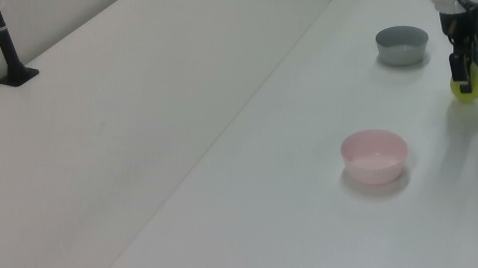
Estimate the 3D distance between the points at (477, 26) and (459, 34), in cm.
3.5
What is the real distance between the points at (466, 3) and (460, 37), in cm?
7.0
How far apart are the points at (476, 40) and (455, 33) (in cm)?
6.9
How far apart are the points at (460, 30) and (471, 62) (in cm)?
7.2
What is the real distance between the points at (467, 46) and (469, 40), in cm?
1.9
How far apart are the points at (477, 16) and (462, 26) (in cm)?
3.2
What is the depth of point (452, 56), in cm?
118.9
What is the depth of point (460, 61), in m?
1.189
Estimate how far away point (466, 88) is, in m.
1.249
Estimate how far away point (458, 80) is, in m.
1.221
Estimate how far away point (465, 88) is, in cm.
125.2
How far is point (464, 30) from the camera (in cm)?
117.9
